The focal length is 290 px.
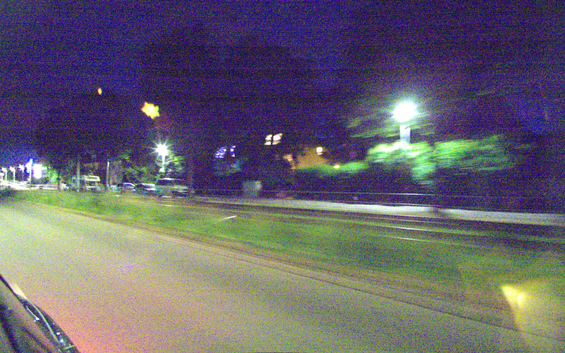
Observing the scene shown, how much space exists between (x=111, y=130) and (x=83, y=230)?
3137 cm

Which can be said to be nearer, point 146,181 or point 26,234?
point 26,234

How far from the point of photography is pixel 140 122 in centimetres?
4760

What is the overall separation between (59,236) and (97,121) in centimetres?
3463

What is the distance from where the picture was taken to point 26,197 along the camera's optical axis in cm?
2276

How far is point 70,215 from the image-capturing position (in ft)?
42.8

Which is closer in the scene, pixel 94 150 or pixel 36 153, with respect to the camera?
pixel 94 150

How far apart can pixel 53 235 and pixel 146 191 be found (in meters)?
24.0

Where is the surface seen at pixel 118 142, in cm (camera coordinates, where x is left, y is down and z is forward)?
(2069, -415, 3804)

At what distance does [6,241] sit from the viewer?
7.73 m

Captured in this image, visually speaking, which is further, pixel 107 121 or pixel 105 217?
pixel 107 121

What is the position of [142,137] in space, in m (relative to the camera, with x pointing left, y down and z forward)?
(21.97, -5.94, 47.59)

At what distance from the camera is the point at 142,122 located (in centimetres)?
4792

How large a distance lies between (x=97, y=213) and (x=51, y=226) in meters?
2.13

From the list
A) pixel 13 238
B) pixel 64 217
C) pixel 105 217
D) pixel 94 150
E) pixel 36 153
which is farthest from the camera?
pixel 36 153

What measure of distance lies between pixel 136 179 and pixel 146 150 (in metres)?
4.90

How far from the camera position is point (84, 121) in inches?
1402

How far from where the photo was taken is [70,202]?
1650 centimetres

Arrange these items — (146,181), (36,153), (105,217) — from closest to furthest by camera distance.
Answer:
1. (105,217)
2. (146,181)
3. (36,153)

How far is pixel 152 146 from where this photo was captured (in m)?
48.3

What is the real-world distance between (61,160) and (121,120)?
19888mm

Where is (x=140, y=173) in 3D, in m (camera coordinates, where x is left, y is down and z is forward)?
(21.45, -0.36, 45.63)

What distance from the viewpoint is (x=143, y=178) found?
159 feet
